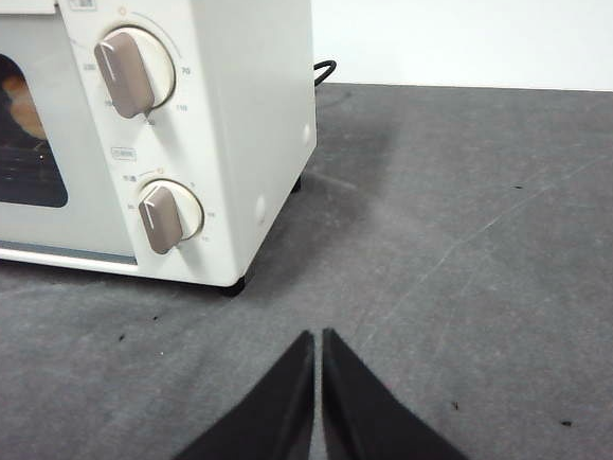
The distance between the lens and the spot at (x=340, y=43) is 67.0 centimetres.
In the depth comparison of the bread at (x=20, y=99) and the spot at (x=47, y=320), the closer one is the bread at (x=20, y=99).
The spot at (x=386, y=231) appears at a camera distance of 38.0 centimetres.
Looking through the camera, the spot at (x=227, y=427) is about 7.8 centimetres away.
